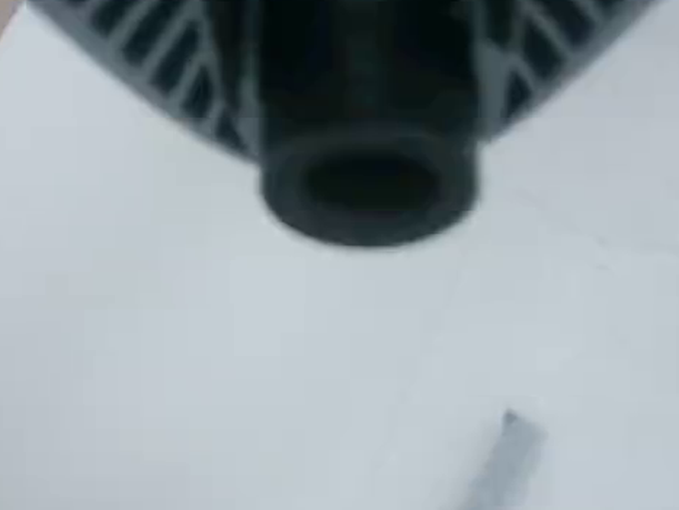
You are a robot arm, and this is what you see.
> In this picture, how far from the camera is the spot at pixel (82, 329)? Measure in cm.
22.0 centimeters
> What's the z-distance of the spot at pixel (73, 366) from the camera? Measure in cm.
22.1 centimeters
> distance from camera to the spot at pixel (133, 326)? Measure in cm.
22.3 centimeters
> Depth reading at the spot at pixel (13, 301)? Measure in cm.
21.5 centimeters
> Would you say the spot at pixel (89, 333) sits under 10 centimeters away from the camera? True or false?
False
